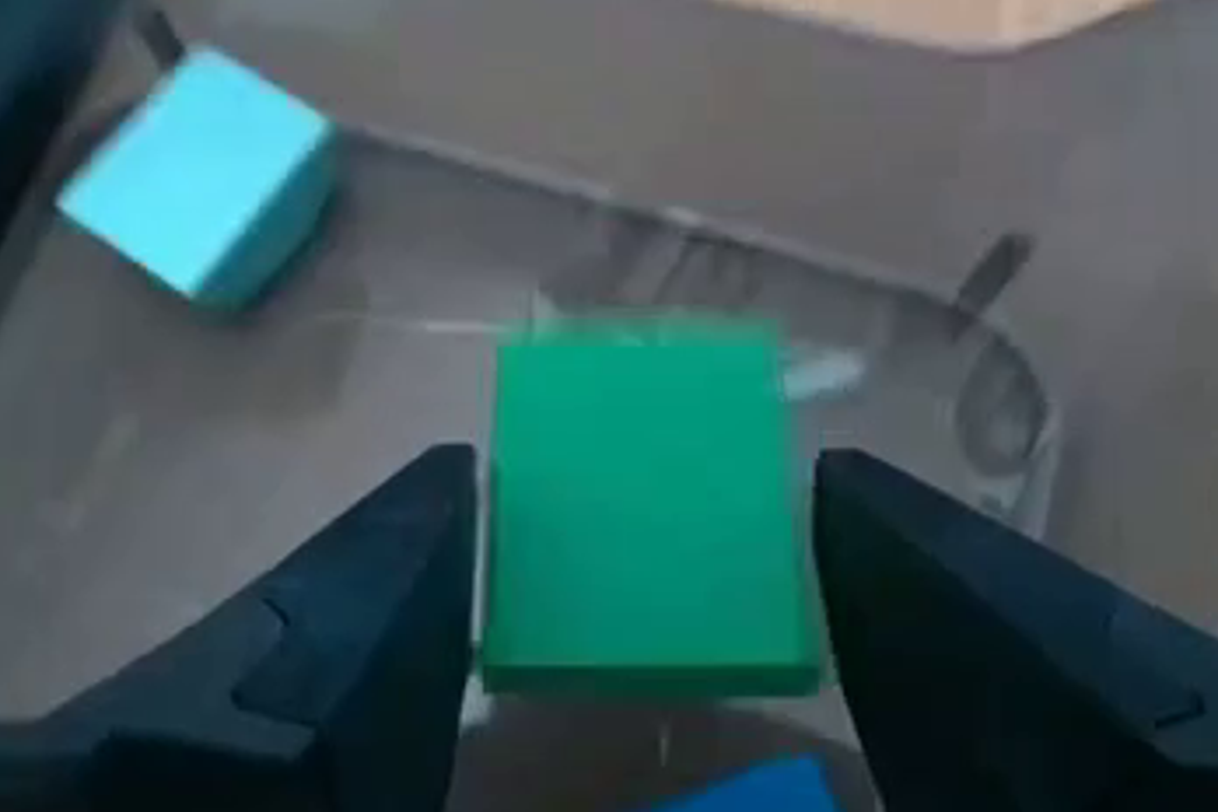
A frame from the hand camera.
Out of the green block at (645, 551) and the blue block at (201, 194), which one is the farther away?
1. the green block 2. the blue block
2.
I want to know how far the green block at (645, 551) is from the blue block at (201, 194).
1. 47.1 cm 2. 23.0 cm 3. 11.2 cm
3.
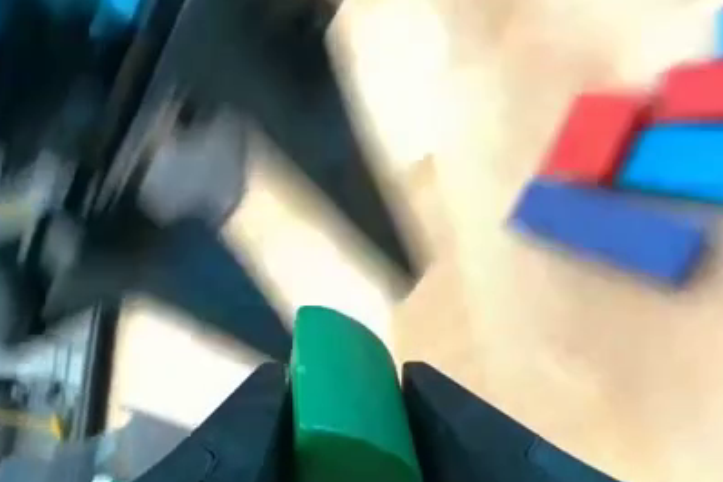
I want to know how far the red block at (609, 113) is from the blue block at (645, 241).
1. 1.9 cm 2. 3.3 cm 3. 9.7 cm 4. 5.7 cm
4.
